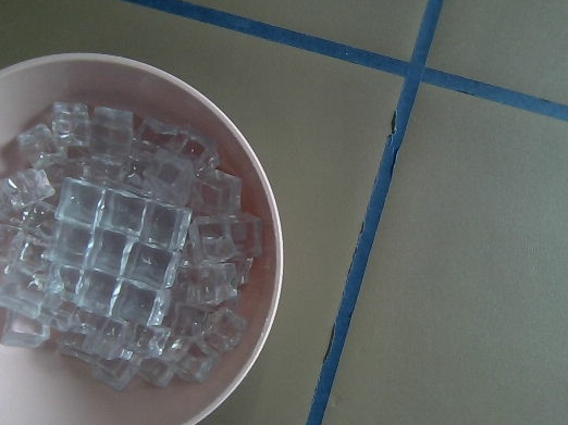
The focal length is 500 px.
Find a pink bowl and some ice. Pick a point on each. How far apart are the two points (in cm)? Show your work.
Pink bowl: at (37, 398), depth ≈ 28.9 cm
Ice: at (71, 126), depth ≈ 29.0 cm
Offset in the image plane ≈ 15.8 cm
Depth offset = 29.0 − 28.9 = 0.1 cm
Straight-line distance = √(offset in the image plane² + depth offset²) = √(15.8² + 0.1²) = 15.8 cm
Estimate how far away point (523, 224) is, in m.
0.336
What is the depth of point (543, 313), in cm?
33.8
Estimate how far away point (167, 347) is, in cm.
29.9
